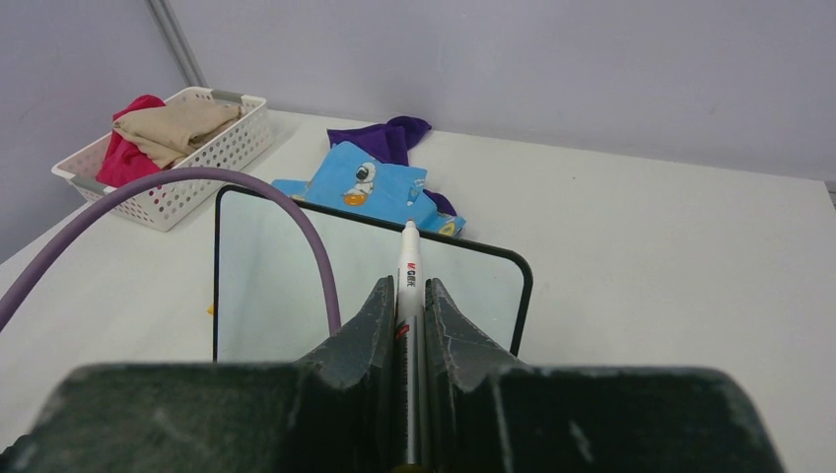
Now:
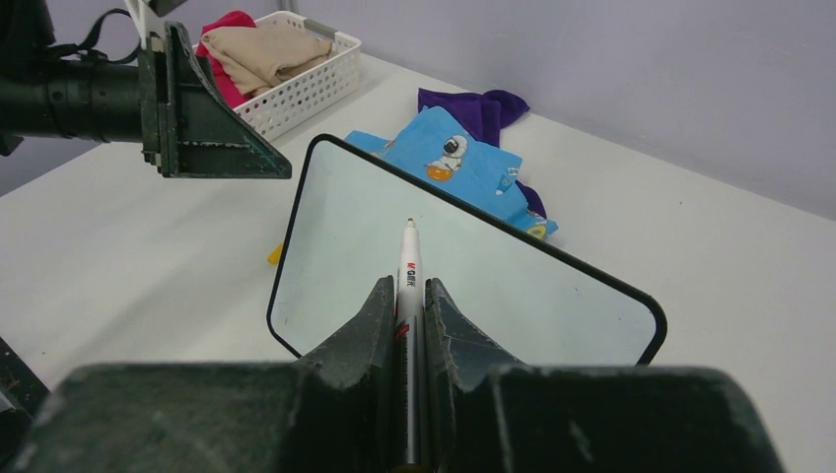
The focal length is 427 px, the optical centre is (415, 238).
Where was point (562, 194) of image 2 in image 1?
[470, 193]
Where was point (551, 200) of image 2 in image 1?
[461, 201]
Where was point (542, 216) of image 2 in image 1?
[452, 215]
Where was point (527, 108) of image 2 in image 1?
[429, 127]
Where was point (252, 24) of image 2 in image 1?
[161, 103]
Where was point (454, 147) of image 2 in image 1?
[365, 173]
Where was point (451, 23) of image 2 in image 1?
[344, 67]
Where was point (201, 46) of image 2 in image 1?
[114, 133]
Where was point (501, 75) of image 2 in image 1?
[400, 103]
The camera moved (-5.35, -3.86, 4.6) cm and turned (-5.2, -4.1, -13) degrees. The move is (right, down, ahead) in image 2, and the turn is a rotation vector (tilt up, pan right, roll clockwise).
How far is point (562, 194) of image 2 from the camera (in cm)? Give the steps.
In image 1: (470, 193)
Lens distortion: small
With the camera's turn undone = (470, 193) rotated by (5.2, 4.1, 13) degrees = (515, 170)
Shift in x = 515 - 562 = -47 px
Pixels from centre = 515 - 415 = 100 px
Depth = (focal length × move right - pixels from centre × move ahead) / shift = (427 × (-5.35) - 100 × 4.6) / (-47) = (-2284.45 - 460) / (-47) = -2744.45 / (-47) = 58.4 cm
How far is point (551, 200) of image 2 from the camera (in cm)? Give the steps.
In image 1: (461, 201)
Lens distortion: small
With the camera's turn undone = (461, 201) rotated by (5.2, 4.1, 13) degrees = (504, 176)
Shift in x = 504 - 551 = -47 px
Pixels from centre = 504 - 415 = 89 px
Depth = (focal length × move right - pixels from centre × move ahead) / shift = (427 × (-5.35) - 89 × 4.6) / (-47) = (-2284.45 - 409.4) / (-47) = -2693.85 / (-47) = 57.3 cm
